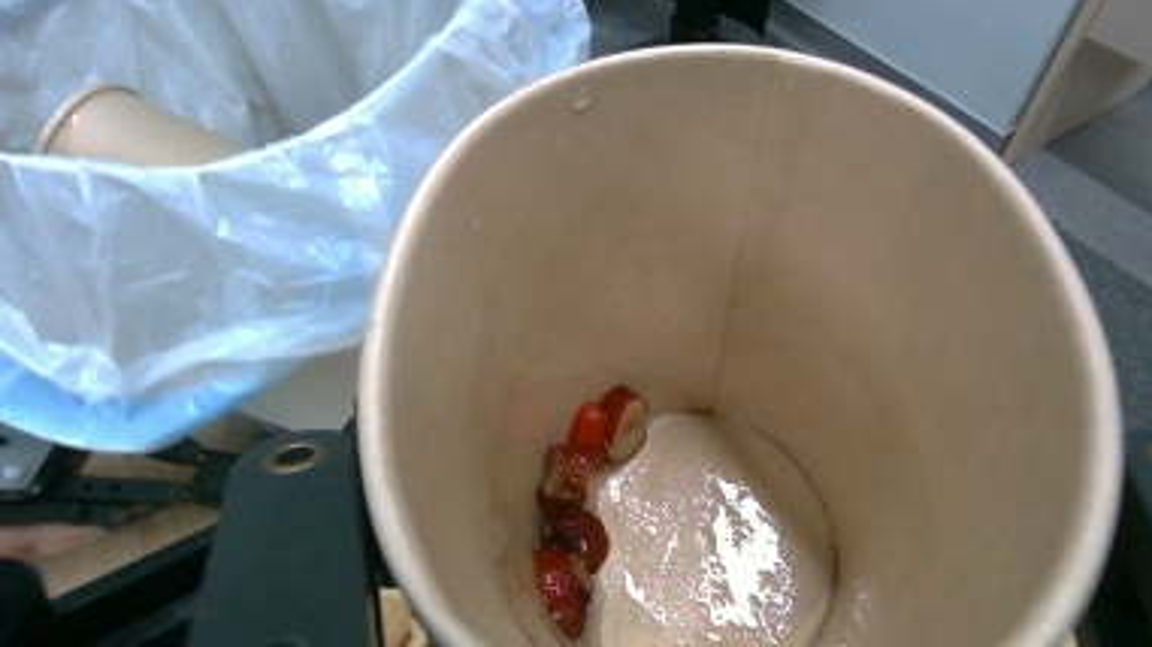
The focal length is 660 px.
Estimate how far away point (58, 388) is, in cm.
20.4
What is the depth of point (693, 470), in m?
0.162
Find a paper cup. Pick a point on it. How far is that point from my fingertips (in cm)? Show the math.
Where the fingertips would meet: at (691, 322), depth ≈ 11.2 cm
Paper cup: at (715, 228), depth ≈ 12.3 cm
Ahead = object depth - fingertip depth = 12.3 - 11.2 = 1.1 cm
Right of the fingertips ≈ 0.5 cm
Down from the fingertips ≈ -1.7 cm
Total distance = sqrt(ahead^2 + right^2 + down^2) = sqrt(1.1^2 + 0.5^2 + (-1.7)^2) = 2.1 cm
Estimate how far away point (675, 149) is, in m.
0.105
